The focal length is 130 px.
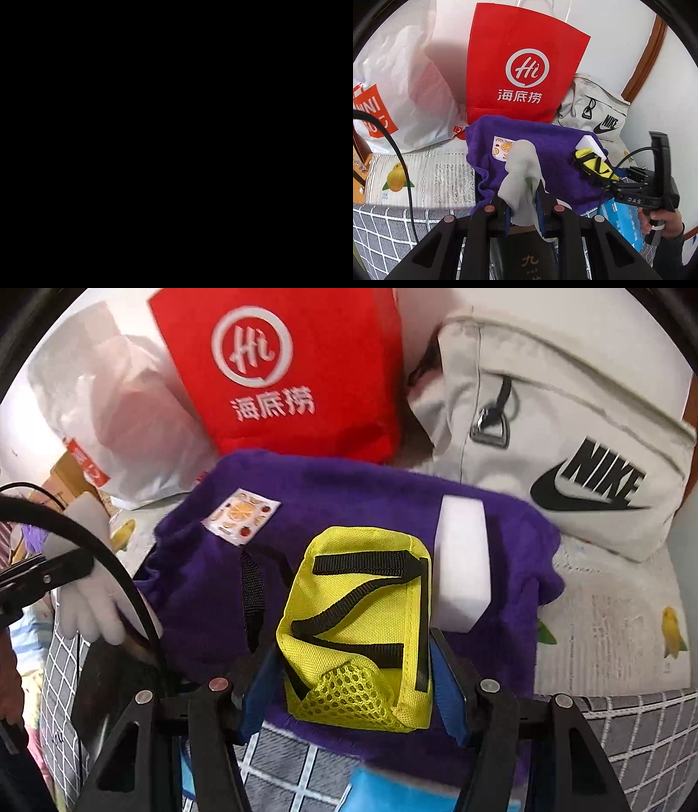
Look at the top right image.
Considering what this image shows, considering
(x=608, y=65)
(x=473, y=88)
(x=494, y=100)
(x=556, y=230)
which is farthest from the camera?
(x=608, y=65)

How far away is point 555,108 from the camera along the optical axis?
31.8cm

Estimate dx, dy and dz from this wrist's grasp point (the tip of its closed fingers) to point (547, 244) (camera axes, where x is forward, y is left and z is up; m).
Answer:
(0.001, -0.030, -0.083)

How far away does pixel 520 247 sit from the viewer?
0.12m

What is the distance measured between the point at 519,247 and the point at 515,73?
0.897 feet

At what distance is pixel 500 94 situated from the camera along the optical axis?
0.25 m

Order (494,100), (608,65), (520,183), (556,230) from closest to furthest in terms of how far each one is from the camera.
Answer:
(556,230)
(520,183)
(494,100)
(608,65)

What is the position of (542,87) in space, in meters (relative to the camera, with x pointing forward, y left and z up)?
(0.258, -0.041, 0.132)

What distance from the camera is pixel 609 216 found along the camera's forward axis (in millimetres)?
206

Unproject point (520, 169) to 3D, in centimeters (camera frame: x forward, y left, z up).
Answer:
(9.4, 0.2, -1.4)

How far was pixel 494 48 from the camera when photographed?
0.17m

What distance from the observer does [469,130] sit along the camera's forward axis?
0.28 meters

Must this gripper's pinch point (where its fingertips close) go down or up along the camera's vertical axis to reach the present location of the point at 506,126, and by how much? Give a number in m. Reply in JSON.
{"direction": "up", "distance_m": 0.086}

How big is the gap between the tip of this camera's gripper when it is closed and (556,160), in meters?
0.18

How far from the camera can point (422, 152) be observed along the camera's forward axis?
217 mm

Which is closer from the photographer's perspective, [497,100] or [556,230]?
[556,230]

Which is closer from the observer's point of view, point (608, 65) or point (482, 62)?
point (482, 62)

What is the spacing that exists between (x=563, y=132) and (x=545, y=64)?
0.18m

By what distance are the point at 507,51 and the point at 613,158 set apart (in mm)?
439

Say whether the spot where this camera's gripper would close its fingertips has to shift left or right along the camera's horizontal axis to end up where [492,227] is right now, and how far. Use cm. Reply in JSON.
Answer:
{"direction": "left", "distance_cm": 1.8}

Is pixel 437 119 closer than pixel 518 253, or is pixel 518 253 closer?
pixel 518 253

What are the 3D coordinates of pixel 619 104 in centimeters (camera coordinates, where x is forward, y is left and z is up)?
(36.4, -34.7, 16.5)

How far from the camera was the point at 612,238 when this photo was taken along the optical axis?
4.7 centimetres

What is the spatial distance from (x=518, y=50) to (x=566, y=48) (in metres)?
0.09

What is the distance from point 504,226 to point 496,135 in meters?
0.23

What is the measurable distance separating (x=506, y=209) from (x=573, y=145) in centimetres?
30.9

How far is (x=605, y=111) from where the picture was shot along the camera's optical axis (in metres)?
0.34
